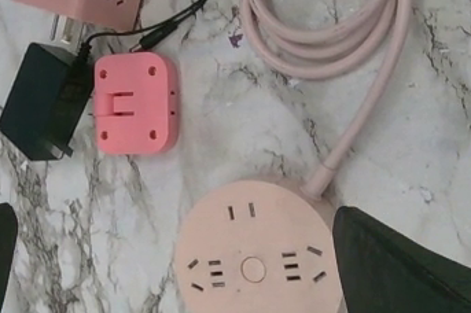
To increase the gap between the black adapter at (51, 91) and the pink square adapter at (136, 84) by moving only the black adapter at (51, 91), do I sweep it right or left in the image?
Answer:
Left.
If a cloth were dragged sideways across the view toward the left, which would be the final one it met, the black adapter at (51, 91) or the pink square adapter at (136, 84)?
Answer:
The black adapter.
